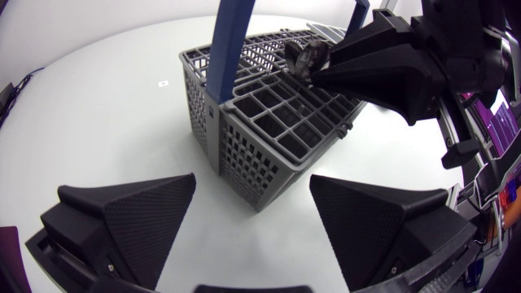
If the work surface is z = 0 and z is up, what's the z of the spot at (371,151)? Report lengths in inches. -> 0.0 in
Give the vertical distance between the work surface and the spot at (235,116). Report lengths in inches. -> 4.7 in
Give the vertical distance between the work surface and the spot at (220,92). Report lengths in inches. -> 5.0 in
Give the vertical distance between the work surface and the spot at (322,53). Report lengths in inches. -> 6.1 in
